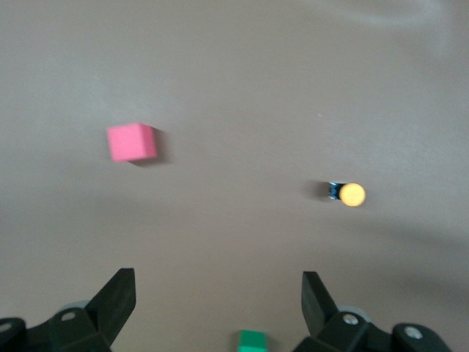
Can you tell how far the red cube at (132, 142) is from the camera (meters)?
0.49 meters
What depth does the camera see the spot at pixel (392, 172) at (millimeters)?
530 millimeters
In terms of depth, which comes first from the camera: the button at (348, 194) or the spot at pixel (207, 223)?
the button at (348, 194)
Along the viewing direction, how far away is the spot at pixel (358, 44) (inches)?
20 inches
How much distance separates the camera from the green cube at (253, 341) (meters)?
0.54 meters
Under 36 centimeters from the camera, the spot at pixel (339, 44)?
nope
